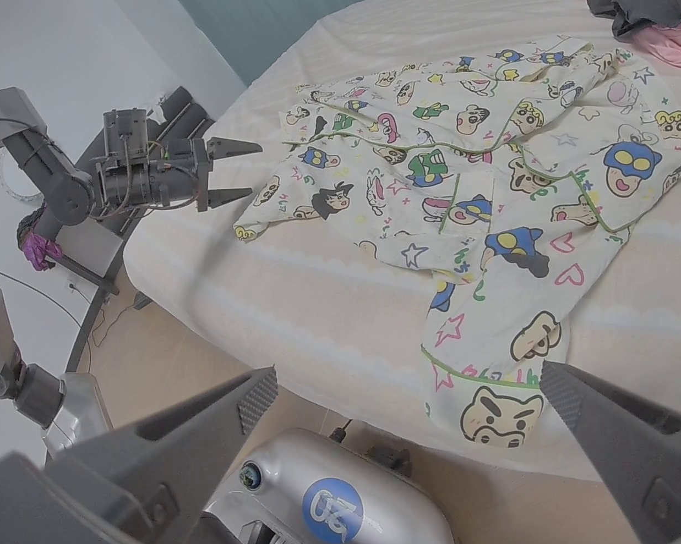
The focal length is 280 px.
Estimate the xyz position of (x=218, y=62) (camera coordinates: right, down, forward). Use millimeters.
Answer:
(-1145, -1722, 2024)

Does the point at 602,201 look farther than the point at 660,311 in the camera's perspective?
Yes

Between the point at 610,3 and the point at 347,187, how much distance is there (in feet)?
1.804

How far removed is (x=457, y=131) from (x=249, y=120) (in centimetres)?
63.0

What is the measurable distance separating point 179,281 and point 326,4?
6.014ft

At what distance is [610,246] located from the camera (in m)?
0.155

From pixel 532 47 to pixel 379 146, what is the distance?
11.01 inches

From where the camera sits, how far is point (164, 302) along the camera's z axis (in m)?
0.584

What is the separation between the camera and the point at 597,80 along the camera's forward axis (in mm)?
183

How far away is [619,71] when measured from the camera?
0.537 feet

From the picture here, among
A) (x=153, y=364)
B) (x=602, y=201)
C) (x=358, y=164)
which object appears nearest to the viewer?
(x=602, y=201)

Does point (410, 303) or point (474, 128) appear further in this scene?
point (474, 128)

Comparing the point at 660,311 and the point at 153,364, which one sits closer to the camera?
the point at 660,311

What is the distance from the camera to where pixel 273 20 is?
1544 mm

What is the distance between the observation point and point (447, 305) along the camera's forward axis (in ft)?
0.680

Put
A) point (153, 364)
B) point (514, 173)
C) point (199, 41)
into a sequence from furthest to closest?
point (199, 41), point (153, 364), point (514, 173)

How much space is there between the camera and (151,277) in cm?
59.0

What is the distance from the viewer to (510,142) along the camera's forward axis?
9.60 inches

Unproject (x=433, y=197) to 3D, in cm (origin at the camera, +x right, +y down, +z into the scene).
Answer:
(9.2, -7.4, 26.8)

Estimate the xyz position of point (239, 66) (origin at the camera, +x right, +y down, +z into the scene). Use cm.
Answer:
(-97.0, -172.5, 209.3)

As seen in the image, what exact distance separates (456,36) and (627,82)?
375 millimetres

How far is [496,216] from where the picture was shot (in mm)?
219

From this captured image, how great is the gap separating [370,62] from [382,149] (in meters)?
0.341
